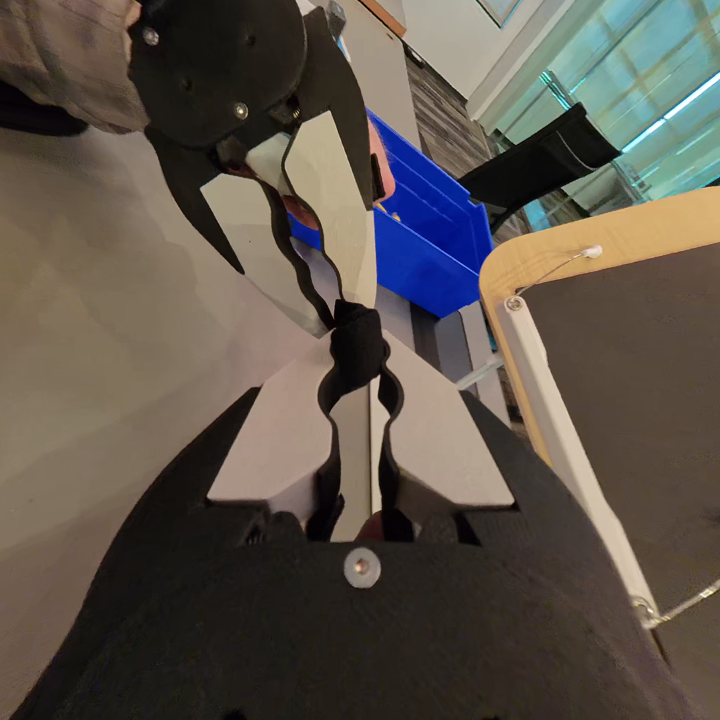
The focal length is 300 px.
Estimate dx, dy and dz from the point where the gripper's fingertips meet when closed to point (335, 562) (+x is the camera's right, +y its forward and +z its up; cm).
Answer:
(-0.5, -10.2, -4.8)

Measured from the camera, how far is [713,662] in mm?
154

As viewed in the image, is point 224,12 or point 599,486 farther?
point 599,486

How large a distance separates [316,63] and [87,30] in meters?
0.178

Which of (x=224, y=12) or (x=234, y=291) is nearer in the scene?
(x=224, y=12)

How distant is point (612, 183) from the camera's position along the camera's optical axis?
4655mm

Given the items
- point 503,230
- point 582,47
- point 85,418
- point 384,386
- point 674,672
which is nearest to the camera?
point 384,386

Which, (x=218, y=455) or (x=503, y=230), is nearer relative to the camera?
(x=218, y=455)

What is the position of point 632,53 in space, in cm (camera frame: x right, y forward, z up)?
(334.6, 371.0, 376.5)

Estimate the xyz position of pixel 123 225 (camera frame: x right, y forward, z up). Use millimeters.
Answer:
(-217, 277, 123)

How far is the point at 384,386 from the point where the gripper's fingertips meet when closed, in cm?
5.3

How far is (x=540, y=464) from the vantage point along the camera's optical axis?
0.072 metres

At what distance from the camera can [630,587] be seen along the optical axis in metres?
0.159

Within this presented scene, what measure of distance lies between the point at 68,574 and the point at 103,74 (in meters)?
0.311

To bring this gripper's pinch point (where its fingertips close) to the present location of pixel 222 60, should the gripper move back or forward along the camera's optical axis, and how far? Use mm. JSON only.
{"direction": "back", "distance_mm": 35}

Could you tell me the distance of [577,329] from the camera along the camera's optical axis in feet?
0.749

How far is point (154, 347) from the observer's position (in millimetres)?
250

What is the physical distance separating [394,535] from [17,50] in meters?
0.451

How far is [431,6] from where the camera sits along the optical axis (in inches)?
135.11

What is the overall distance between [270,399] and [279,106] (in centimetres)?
11.9

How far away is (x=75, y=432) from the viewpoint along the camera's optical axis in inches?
7.96

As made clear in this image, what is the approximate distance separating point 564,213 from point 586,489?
5683 millimetres

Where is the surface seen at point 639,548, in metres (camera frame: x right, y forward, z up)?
(0.162, 0.176, -0.110)

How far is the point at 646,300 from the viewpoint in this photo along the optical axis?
0.740ft

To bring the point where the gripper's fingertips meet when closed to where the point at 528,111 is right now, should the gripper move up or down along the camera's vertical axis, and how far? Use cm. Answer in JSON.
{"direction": "up", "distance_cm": 333.5}

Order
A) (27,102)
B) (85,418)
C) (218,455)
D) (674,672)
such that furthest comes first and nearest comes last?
1. (27,102)
2. (85,418)
3. (674,672)
4. (218,455)

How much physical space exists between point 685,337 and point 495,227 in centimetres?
138.1
